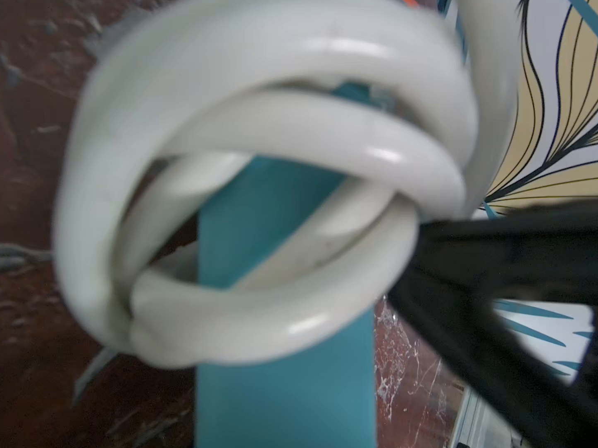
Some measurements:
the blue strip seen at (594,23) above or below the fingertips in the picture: Above.
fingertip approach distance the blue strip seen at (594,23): 269 mm.
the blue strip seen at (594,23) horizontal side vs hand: Right.
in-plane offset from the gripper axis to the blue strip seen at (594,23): Right 308 mm; up 140 mm.
